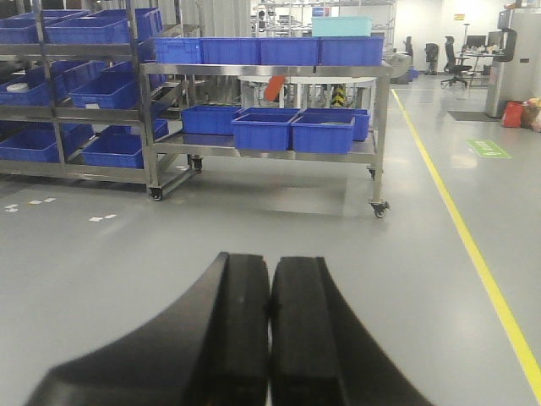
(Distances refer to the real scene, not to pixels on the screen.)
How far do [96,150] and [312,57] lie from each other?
1.69 metres

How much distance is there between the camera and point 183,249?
215.6 cm

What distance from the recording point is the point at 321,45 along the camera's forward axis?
2.16 m

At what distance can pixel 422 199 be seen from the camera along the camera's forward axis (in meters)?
2.72

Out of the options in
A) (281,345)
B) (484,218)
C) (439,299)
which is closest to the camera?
(281,345)

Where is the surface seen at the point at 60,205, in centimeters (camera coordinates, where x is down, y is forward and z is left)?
(13.1, 269.8, 128.4)

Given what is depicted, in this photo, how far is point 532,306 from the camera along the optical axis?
1.69 meters

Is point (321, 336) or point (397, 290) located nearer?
point (321, 336)

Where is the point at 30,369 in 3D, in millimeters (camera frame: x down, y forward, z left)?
(616, 1405, 767)

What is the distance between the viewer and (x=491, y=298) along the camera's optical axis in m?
1.74

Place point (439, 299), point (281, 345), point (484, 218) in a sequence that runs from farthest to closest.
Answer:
1. point (484, 218)
2. point (439, 299)
3. point (281, 345)

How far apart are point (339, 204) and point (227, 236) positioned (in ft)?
2.51

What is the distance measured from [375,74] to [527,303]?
1.22 m

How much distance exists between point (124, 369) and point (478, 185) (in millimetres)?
3327

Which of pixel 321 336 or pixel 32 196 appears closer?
pixel 321 336

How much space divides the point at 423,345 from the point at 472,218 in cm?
124.4

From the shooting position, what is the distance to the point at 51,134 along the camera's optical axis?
10.085 feet

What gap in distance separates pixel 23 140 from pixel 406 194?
273.4 centimetres

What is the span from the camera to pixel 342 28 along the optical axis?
7.486 feet

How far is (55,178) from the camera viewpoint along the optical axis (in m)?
3.13

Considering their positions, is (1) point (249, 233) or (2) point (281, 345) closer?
(2) point (281, 345)

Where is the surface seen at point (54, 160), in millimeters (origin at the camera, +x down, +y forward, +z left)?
(-169, 2919, 1429)

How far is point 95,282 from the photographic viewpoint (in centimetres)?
188.6
